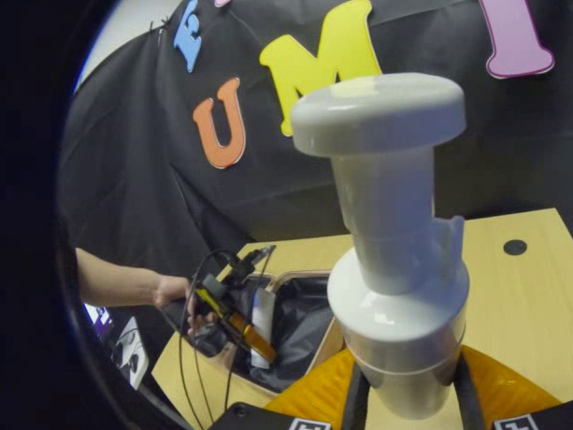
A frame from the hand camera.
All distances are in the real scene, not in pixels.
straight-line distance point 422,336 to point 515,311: 48.4 cm
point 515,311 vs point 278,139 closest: Point 515,311
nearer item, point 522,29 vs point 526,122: Point 522,29
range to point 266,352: 53.4 cm
